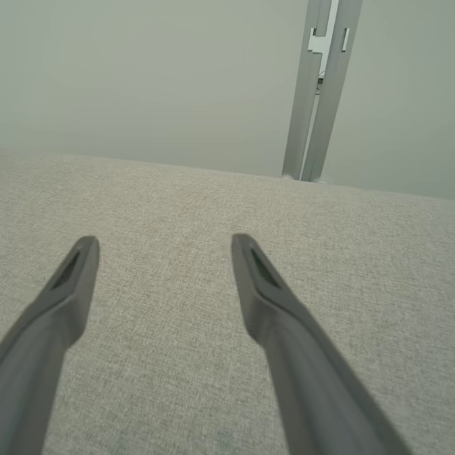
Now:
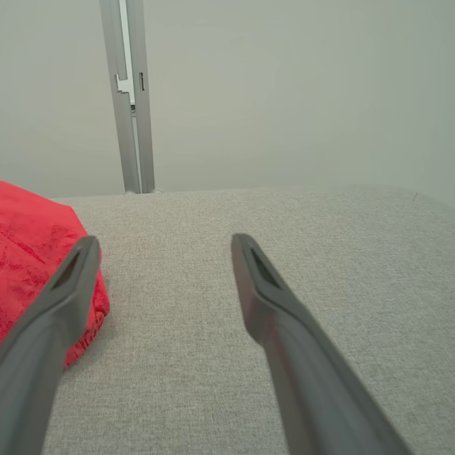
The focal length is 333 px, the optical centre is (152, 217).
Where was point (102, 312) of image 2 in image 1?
hidden
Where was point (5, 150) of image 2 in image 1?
[156, 107]
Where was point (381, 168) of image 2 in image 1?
out of view
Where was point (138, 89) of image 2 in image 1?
[336, 51]
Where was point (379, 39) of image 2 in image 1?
out of view
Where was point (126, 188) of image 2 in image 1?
[282, 173]
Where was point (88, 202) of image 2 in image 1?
[268, 187]
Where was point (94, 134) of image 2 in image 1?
[262, 102]
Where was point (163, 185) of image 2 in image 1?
[330, 178]
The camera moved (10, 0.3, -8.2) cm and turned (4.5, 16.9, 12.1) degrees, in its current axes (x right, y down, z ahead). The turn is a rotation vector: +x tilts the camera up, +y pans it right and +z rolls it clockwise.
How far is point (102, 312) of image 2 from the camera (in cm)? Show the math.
Match in image 1: hidden, so can't triangulate
Depth ≈ 25.9 cm
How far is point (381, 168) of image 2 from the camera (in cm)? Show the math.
Match in image 1: out of view, so can't triangulate
Depth ≈ 73.1 cm
